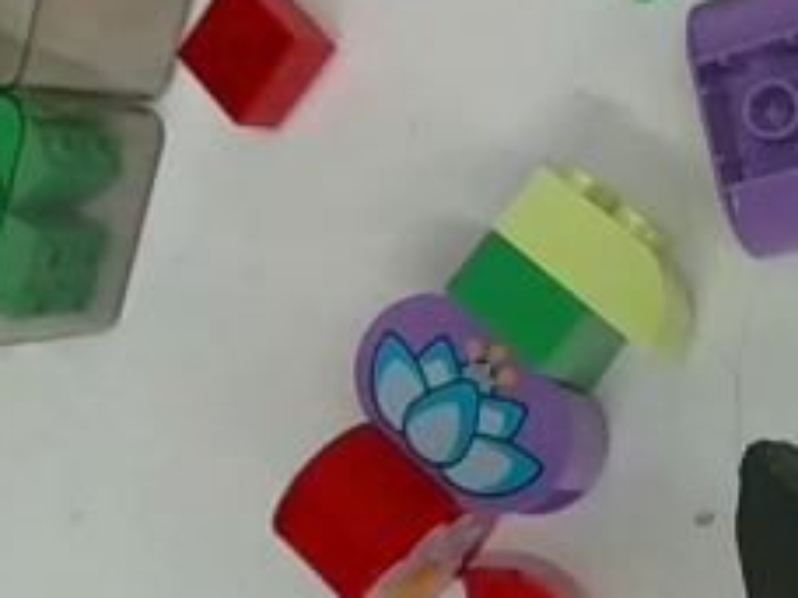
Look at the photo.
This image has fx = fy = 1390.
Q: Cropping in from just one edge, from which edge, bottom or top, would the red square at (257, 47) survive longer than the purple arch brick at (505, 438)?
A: Bottom.
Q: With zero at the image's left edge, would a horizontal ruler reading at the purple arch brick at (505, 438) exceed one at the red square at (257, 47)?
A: Yes.
